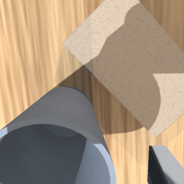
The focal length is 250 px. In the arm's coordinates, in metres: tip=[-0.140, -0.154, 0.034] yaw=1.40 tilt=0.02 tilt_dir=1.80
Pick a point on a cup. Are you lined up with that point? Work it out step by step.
Cup: pixel (54, 143)
Going straight down, the gripper lands at: (80, 104)
Offset right in the image ≈ -0.024 m
Offset up in the image ≈ -0.042 m
Image right, in the arm's axes = (cos(yaw), sin(yaw)) = (cos(1.40), sin(1.40)) = (0.170, 0.985)
Image up, in the arm's axes = (-sin(yaw), cos(yaw)) = (-0.985, 0.170)
Move = offset right × image right + offset up × image up = -0.024 × (0.170, 0.985) + (-0.042) × (-0.985, 0.170) = (0.037, -0.031) m
Goal = tip + move = (-0.140, -0.154) + (0.037, -0.031) = (-0.103, -0.185) m
Length of the move = √(0.037² + (-0.031)²) = 0.048 m
Lined up (within 0.02 m)? 0.048 ≥ 0.02, so no
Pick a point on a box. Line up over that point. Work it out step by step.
Box: pixel (138, 63)
Going straight down, the gripper lands at: (80, 104)
Offset right in the image ≈ 0.044 m
Offset up in the image ≈ 0.027 m
Image right, in the arm's axes = (cos(yaw), sin(yaw)) = (cos(1.40), sin(1.40)) = (0.170, 0.985)
Image up, in the arm's axes = (-sin(yaw), cos(yaw)) = (-0.985, 0.170)
Move = offset right × image right + offset up × image up = 0.044 × (0.170, 0.985) + 0.027 × (-0.985, 0.170) = (-0.019, 0.048) m
Goal = tip + move = (-0.140, -0.154) + (-0.019, 0.048) = (-0.159, -0.106) m
Length of the move = √((-0.019)² + 0.048²) = 0.052 m
Lined up already (within 0.02 m)? 0.052 ≥ 0.02, so no
